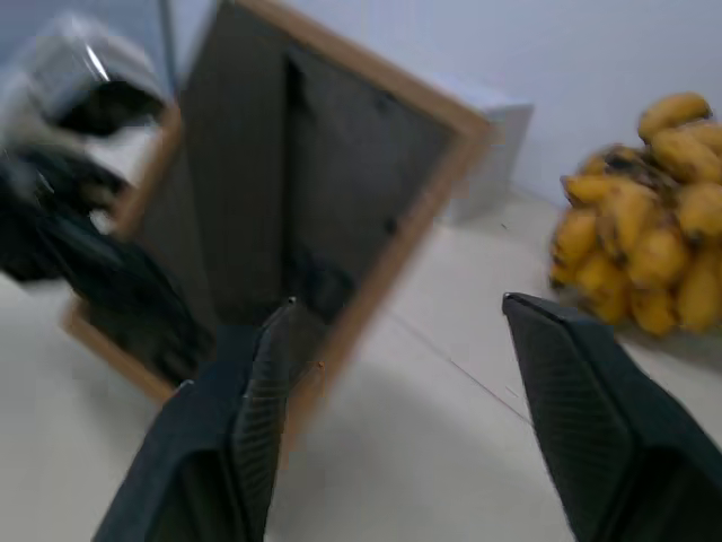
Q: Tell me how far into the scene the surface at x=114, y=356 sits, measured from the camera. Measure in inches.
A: 9.0
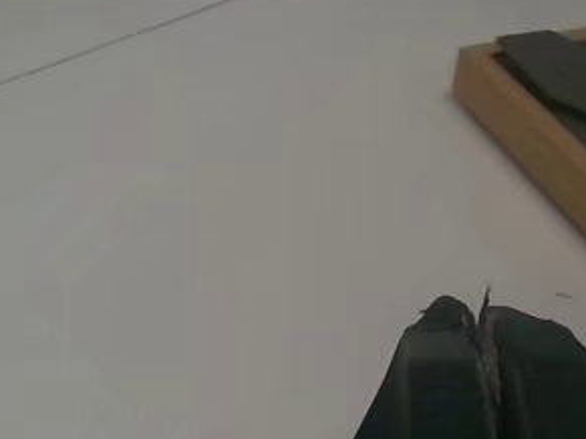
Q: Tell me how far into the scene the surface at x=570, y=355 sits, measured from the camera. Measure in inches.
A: 3.0
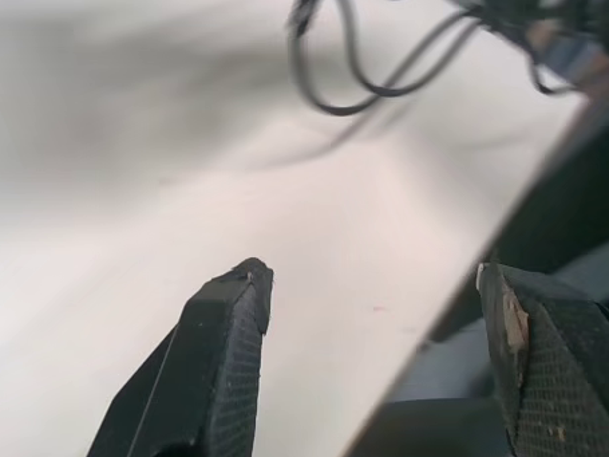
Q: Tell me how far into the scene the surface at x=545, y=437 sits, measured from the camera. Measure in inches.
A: 2.8
